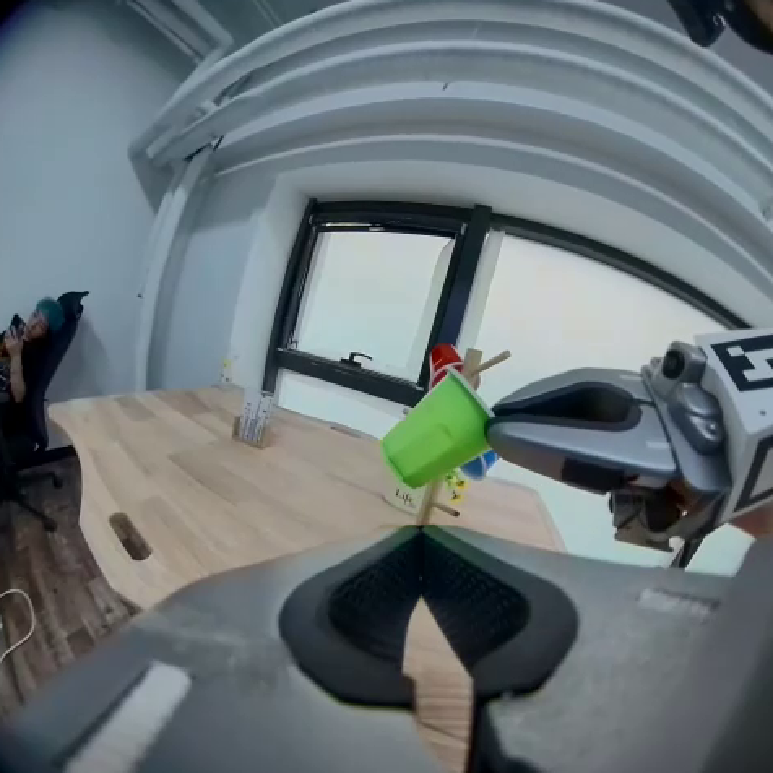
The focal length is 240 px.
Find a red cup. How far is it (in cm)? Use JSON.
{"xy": [444, 358], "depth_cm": 35.7}
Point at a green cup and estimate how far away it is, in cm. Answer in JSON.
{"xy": [440, 436], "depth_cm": 15.8}
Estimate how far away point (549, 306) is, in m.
0.96
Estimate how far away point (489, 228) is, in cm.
93.3
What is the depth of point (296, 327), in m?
1.27
